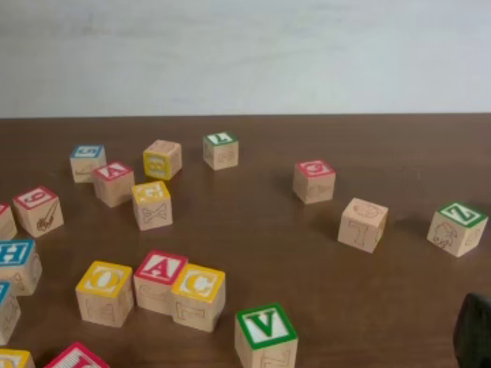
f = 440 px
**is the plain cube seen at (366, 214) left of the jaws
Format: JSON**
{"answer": false}

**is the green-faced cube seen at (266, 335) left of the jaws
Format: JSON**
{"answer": false}

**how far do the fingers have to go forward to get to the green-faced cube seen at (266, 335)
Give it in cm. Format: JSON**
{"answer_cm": 12.4}

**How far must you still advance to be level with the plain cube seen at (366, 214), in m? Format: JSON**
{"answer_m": 0.244}

